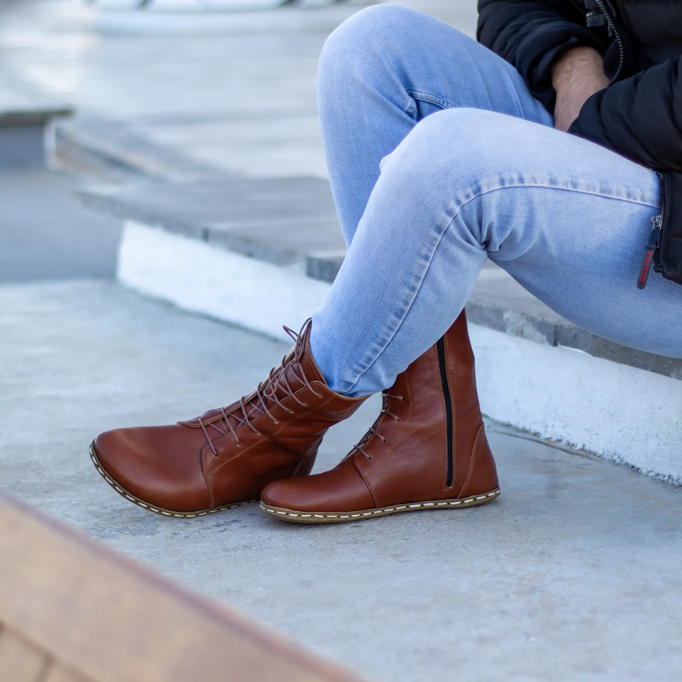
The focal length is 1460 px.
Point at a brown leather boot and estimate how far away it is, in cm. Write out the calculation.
Position in the image: (227, 443)
Endpoints: (114, 488), (364, 398)
Size in pixels = √((364 − 114)² + (488 − 398)²) = 266 px
Real size ≈ 30.0 cm
Depth = focal length × real size ÷ size in pixels = 1460 × 30.0 ÷ 266 = 164.7 cm
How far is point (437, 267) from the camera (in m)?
1.521
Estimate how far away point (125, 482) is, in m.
1.637
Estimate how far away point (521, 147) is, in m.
1.493
